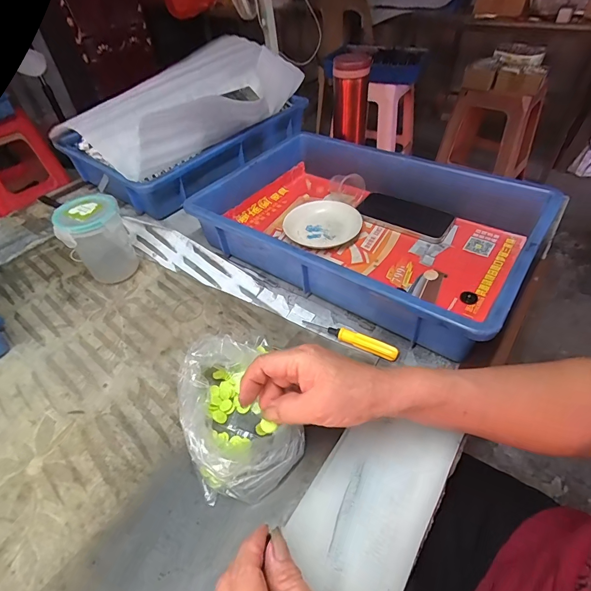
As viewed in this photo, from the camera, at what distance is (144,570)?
0.289 m

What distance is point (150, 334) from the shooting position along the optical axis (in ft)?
1.497

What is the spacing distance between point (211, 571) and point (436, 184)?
0.537 meters

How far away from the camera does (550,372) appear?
0.301 meters

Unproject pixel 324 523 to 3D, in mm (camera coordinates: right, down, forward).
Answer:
(23, 183, 295)

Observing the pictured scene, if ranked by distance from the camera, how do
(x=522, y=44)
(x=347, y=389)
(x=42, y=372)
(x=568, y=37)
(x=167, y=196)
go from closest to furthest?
(x=347, y=389)
(x=42, y=372)
(x=167, y=196)
(x=568, y=37)
(x=522, y=44)

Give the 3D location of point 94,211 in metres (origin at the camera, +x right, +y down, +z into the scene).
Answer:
(-0.251, -0.105, 0.462)

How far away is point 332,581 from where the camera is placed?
26.9cm

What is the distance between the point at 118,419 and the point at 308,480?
205 millimetres

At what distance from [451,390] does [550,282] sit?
4.093 feet

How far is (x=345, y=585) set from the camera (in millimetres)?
266

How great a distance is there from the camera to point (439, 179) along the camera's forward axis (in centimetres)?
54.0

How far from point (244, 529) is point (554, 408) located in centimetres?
26.5

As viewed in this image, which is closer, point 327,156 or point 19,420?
point 19,420

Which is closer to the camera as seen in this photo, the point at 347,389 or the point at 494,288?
the point at 347,389

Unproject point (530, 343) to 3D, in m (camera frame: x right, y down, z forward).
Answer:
(0.706, 0.144, 1.096)

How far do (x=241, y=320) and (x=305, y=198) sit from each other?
273 millimetres

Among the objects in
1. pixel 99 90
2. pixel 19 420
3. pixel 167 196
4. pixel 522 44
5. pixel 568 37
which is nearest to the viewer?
pixel 19 420

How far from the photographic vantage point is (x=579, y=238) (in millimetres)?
1370

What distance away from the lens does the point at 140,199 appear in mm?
601

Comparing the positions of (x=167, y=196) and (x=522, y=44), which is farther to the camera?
(x=522, y=44)

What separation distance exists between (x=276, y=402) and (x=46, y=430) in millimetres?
257

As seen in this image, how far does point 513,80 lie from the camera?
120.0 centimetres
